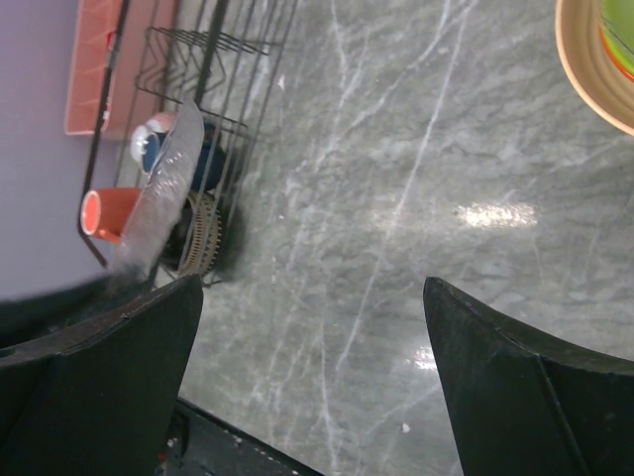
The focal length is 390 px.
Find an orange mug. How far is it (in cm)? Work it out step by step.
Position in the image: (106, 207)
Edge pixels: (98, 237), (114, 187)
Apparent span = sqrt((114 - 98)^2 + (237 - 187)^2) = 52 px
Real span ≈ 6.7 cm
Depth = focal length * real span / apparent span = 390 * 6.7 / 52 = 50.2 cm
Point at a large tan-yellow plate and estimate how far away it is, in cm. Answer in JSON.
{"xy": [599, 83], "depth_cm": 22.9}
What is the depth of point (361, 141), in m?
0.372
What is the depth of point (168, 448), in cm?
55.6
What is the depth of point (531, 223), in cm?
26.8
